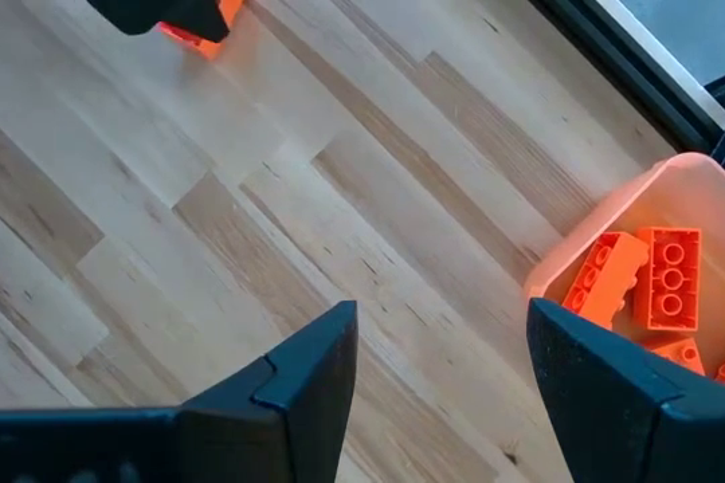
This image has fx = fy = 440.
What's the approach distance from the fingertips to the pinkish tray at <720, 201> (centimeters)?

14.6

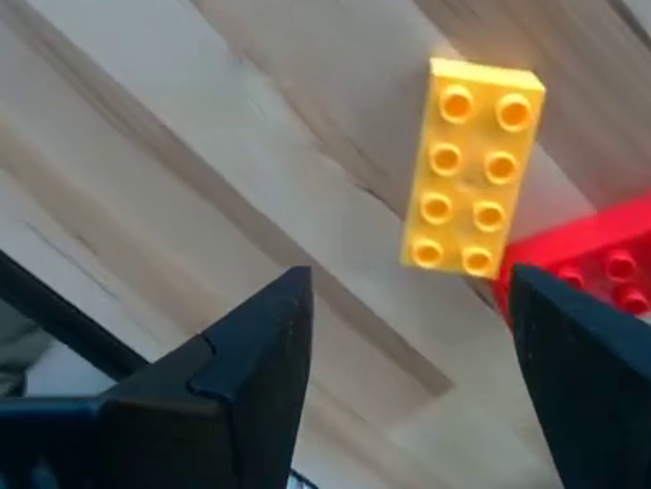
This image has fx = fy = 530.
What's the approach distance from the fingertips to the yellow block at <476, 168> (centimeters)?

5.8

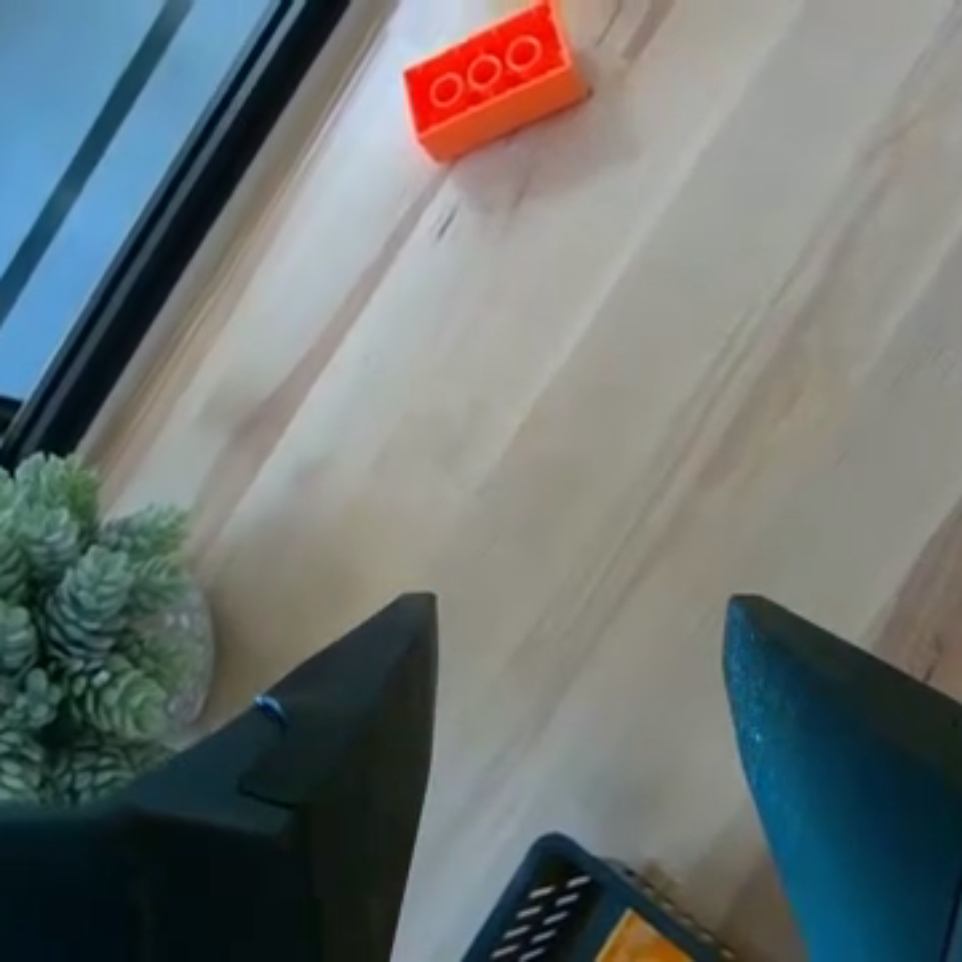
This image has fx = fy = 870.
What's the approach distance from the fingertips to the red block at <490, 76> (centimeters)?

26.7

